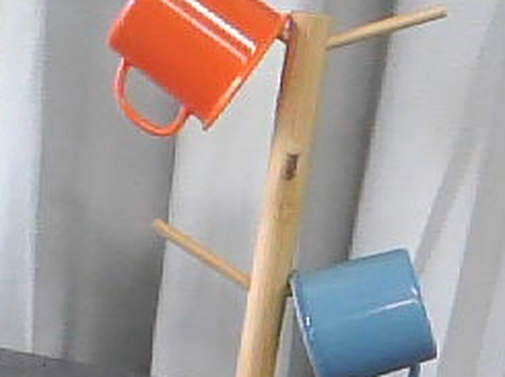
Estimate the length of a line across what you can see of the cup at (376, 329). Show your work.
Physical size ≈ 6.6 cm
Edges: (307, 349), (425, 316)
Size in the image = sqrt((425 - 307)^2 + (349 - 316)^2) = 123 px
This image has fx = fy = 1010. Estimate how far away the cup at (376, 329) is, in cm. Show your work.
Distance = focal length * physical size / size in the image = 1010 * 6.6 / 123 = 54.2 cm
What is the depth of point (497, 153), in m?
0.671
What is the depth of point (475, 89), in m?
0.652
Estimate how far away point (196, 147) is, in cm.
70.9
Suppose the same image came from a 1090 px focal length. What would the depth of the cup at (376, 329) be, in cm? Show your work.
Distance = focal length * physical size / size in the image = 1090 * 6.6 / 123 = 58.5 cm
